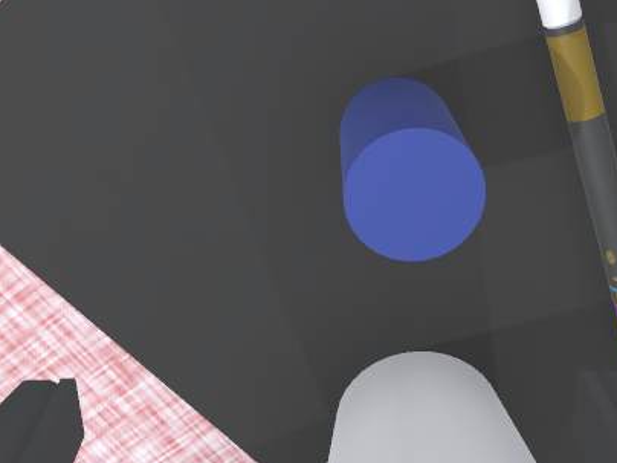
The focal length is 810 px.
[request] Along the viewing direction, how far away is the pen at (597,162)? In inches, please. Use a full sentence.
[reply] The pen at (597,162) lies at roughly 9.2 inches from the camera.
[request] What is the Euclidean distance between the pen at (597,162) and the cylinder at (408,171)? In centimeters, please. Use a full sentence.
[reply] The straight-line distance between the pen at (597,162) and the cylinder at (408,171) is 7.5 centimeters.
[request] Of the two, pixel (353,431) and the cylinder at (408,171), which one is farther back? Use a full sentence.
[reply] Of pixel (353,431) and the cylinder at (408,171), the one farther from the camera is pixel (353,431).
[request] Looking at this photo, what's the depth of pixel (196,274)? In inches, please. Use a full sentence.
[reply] The depth of pixel (196,274) is 10.3 inches.
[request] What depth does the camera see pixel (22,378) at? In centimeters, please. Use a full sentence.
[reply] The distance between the lens and pixel (22,378) is 28.2 centimeters.
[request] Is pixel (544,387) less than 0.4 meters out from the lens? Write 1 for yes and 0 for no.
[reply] 1
